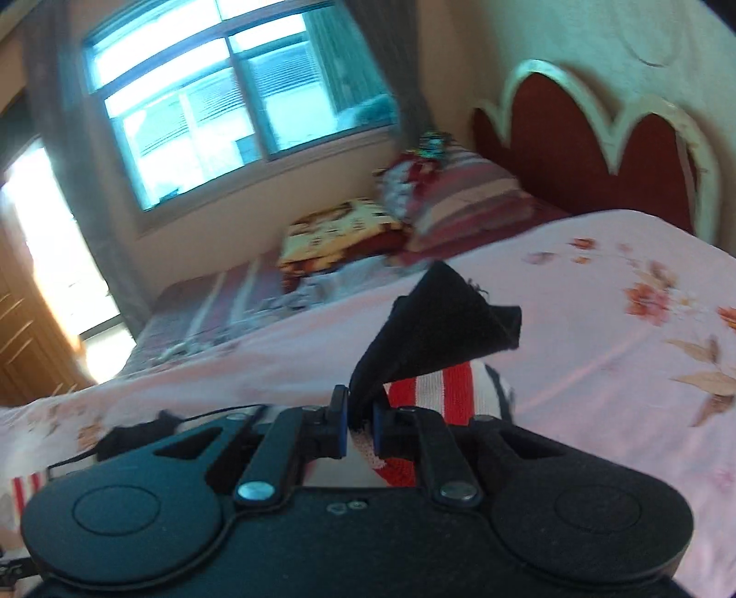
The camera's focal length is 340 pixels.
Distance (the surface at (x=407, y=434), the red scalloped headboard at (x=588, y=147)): 121.5 cm
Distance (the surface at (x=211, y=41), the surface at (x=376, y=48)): 91.5 cm
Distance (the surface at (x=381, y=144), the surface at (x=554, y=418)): 176.0 cm
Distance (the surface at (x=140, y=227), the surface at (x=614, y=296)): 215.1 cm
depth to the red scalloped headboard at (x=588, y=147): 86.2 cm
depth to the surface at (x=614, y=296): 30.8 cm
